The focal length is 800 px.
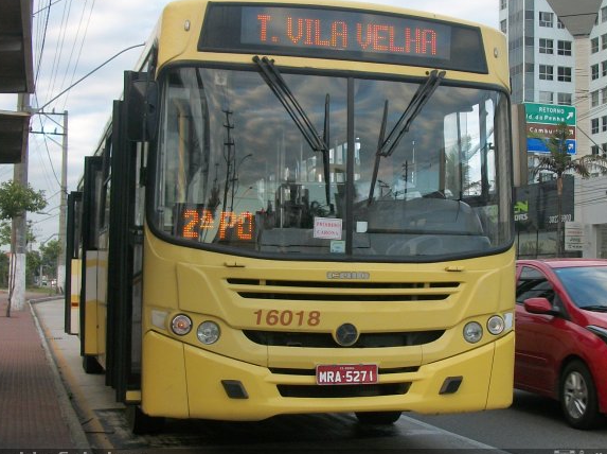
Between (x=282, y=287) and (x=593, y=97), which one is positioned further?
(x=593, y=97)

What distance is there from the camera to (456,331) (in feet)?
19.6

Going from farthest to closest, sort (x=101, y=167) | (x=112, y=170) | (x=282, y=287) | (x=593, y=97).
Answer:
(x=593, y=97), (x=101, y=167), (x=112, y=170), (x=282, y=287)

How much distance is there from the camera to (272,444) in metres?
7.04

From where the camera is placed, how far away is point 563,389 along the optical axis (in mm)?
8131

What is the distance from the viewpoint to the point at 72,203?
1282cm

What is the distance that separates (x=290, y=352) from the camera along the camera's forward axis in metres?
5.60

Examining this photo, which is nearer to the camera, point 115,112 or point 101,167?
point 115,112

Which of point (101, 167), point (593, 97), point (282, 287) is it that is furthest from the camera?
point (593, 97)

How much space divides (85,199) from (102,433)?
3.52m

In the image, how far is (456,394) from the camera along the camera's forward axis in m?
5.98

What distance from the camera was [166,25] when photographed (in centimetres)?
593

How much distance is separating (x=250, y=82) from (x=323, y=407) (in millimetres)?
2435

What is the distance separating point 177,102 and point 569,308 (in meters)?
4.70

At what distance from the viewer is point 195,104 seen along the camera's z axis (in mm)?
5846

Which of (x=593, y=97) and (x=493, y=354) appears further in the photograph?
(x=593, y=97)

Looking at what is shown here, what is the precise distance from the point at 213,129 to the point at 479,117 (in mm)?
2185

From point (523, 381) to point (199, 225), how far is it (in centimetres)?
484

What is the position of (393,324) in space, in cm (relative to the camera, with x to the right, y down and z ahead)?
(65, 70, 579)

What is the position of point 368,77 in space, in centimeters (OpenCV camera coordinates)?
(50, -115, 615)

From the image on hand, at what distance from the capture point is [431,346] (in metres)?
5.91

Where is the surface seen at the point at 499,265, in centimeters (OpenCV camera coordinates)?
(152, 30, 622)

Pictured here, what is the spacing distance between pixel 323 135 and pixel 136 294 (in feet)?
6.13
